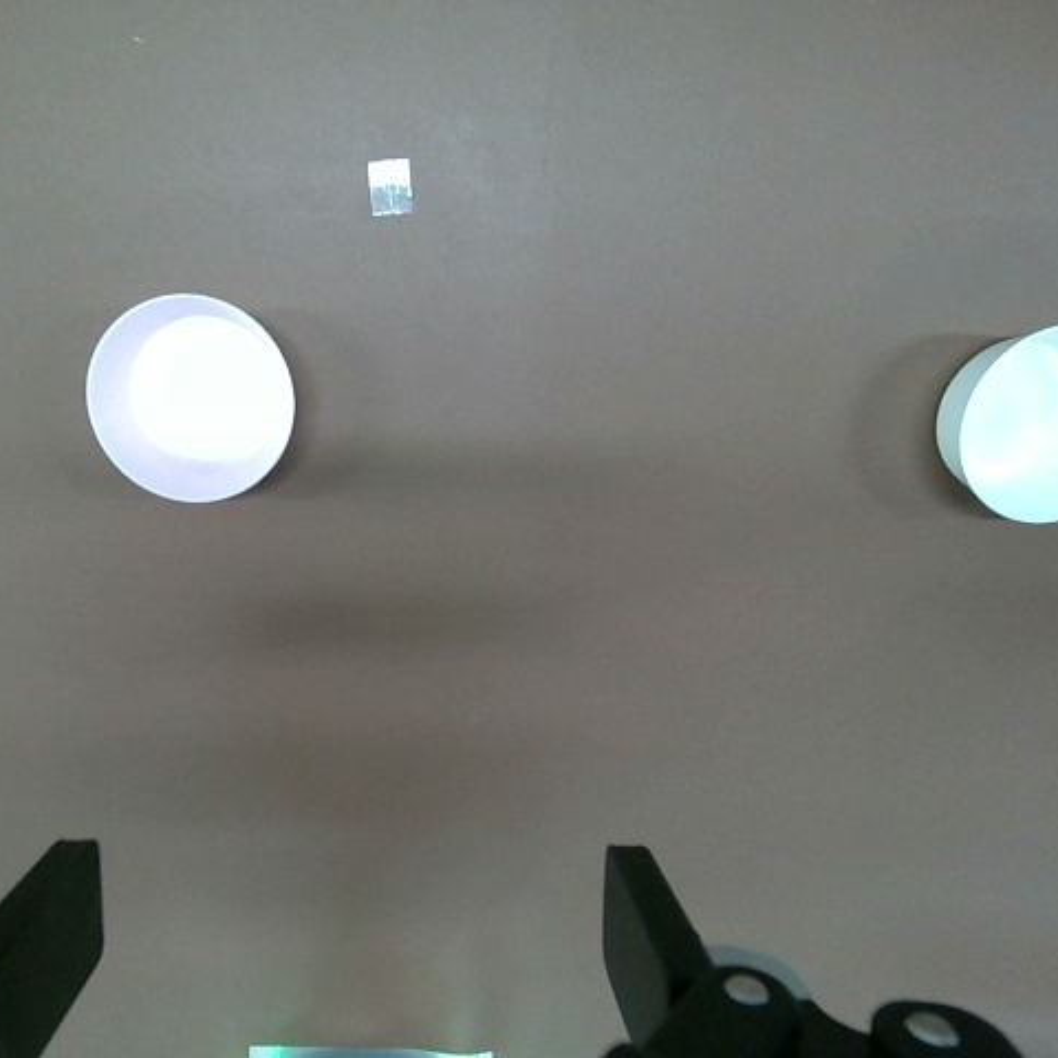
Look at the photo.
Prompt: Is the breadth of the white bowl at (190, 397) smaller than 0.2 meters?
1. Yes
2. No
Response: 1.

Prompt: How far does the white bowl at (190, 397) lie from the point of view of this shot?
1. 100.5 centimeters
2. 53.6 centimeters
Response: 2.

